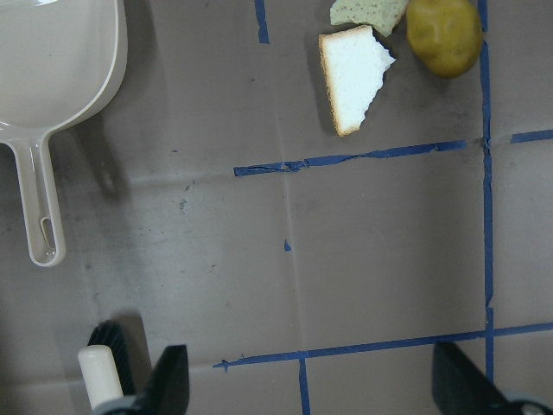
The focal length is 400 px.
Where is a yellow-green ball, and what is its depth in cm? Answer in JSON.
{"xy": [443, 35], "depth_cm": 38.2}
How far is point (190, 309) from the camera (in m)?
0.493
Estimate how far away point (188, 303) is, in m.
0.491
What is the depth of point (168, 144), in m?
0.452
